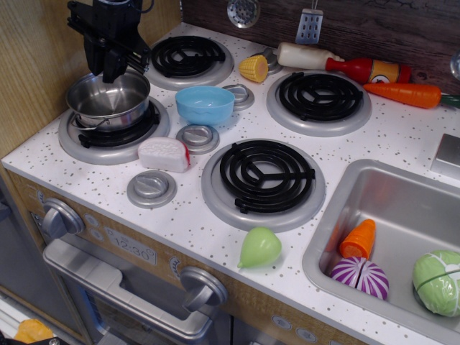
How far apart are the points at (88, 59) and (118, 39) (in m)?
0.057
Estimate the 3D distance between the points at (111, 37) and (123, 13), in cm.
3.0
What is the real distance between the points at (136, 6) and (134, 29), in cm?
2.5
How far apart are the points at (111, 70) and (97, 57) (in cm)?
3.0
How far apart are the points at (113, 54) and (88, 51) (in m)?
0.037
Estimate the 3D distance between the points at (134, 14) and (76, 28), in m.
0.071
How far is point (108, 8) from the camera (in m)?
0.409
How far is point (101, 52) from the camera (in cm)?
49.3
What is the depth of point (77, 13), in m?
0.451
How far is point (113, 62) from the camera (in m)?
0.467
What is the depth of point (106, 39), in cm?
44.9
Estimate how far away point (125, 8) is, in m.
0.417
